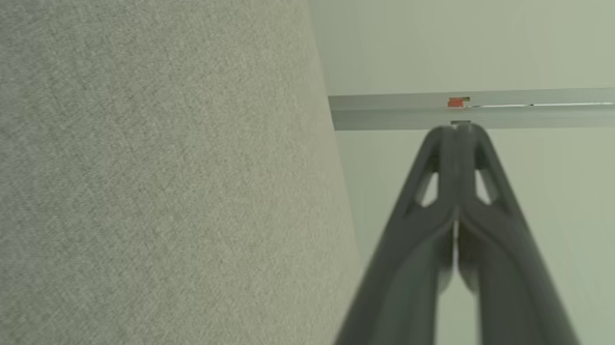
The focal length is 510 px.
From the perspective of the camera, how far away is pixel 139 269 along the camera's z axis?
10.07 inches

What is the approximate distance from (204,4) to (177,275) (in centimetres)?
14.3

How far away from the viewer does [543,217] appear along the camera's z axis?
0.880m

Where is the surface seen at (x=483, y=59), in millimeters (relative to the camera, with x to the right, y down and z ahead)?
(272, -176, 747)

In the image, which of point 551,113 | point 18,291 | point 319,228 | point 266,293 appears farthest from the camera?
point 551,113

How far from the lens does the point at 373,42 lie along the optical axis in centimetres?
78.6

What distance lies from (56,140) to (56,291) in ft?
0.185

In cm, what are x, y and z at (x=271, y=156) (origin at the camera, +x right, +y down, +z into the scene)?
(-2.4, -1.2, 37.5)

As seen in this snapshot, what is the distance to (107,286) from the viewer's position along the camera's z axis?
9.43 inches

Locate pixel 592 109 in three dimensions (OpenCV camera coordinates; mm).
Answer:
(455, -98, 735)

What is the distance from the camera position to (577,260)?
0.920 m

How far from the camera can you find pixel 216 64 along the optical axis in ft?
0.992

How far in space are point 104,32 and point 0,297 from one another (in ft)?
0.340

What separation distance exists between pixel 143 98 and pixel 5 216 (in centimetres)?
7.6

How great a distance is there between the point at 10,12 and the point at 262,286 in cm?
23.0

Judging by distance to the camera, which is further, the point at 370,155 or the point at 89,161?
the point at 370,155

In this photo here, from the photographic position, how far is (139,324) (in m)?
0.259

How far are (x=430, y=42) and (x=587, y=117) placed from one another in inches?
11.35

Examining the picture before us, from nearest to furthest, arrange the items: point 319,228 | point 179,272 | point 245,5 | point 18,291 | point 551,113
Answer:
point 18,291, point 179,272, point 245,5, point 319,228, point 551,113

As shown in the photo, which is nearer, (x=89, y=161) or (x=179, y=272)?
(x=89, y=161)

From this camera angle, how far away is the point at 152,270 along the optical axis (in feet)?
0.868

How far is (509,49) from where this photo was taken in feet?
2.374

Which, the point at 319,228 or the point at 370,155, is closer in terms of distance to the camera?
the point at 319,228
